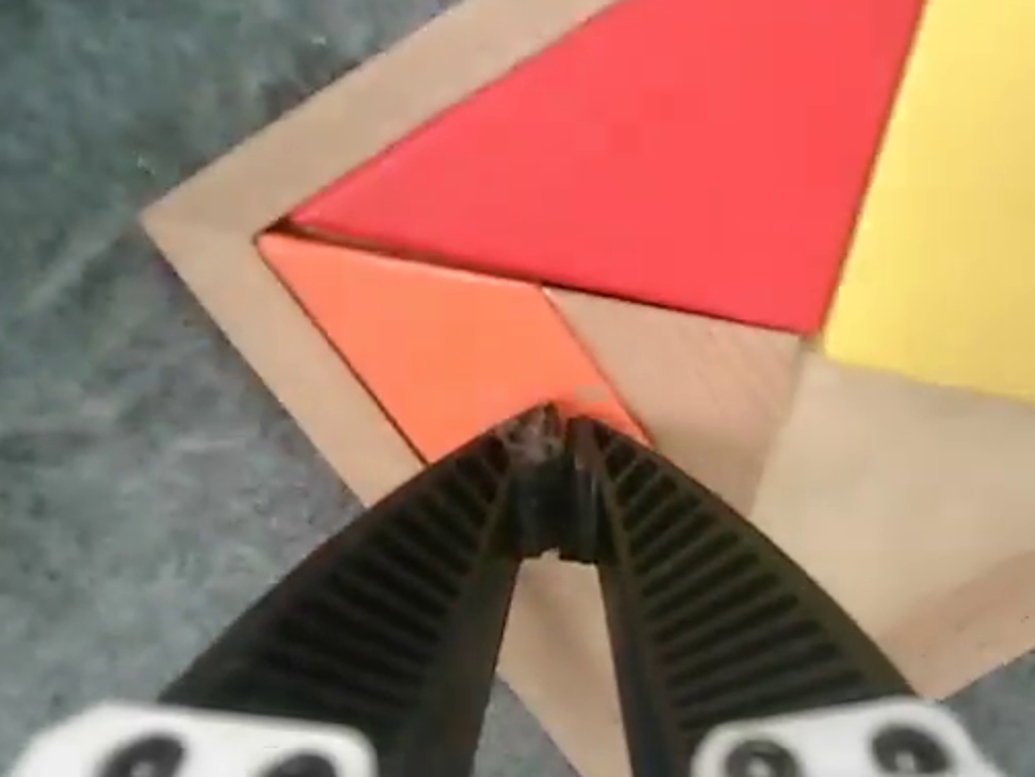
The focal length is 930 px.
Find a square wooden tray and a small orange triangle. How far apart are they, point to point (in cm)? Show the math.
Square wooden tray: at (238, 235), depth ~ 11.5 cm
Small orange triangle: at (433, 339), depth ~ 11.9 cm
Offset in the image plane ~ 2.7 cm
Depth offset = 11.9 - 11.5 = 0.4 cm
Distance = sqrt(offset in the image plane**2 + depth offset**2) = sqrt(2.7**2 + 0.4**2) = 2.7 cm
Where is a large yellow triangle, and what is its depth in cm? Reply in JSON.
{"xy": [1000, 205], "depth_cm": 12.2}
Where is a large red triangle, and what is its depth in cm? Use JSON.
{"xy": [671, 143], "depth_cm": 11.4}
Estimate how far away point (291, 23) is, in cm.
11.6
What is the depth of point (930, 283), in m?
0.123
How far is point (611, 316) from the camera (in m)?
0.120
